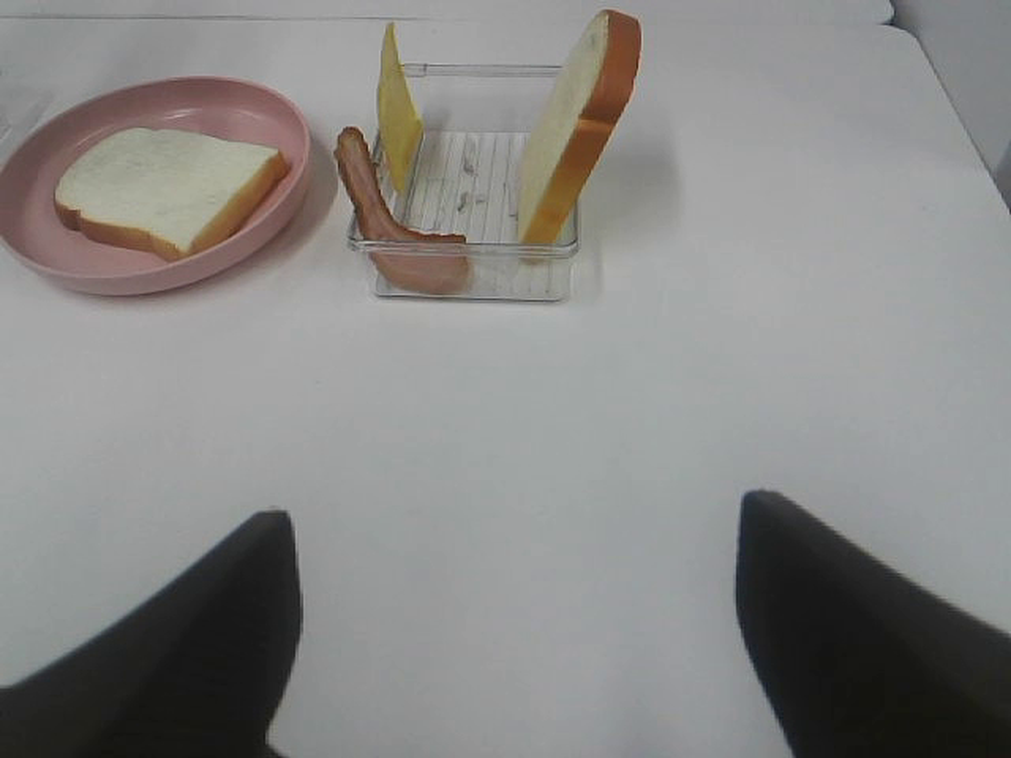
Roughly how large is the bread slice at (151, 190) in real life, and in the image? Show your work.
True size: about 12.9 cm
Edge pixels: (65, 173), (251, 210)
Size in pixels = sqrt((251 - 65)^2 + (210 - 173)^2) = 190 px
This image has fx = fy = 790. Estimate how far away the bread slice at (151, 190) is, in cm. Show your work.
Depth = focal length * true size / size in pixels = 790 * 12.9 / 190 = 53.6 cm
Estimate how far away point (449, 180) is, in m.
0.553
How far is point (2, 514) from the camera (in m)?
0.396
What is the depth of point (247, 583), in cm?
9.8
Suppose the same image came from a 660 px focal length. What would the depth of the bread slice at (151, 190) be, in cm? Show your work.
Depth = focal length * true size / size in pixels = 660 * 12.9 / 190 = 44.8 cm
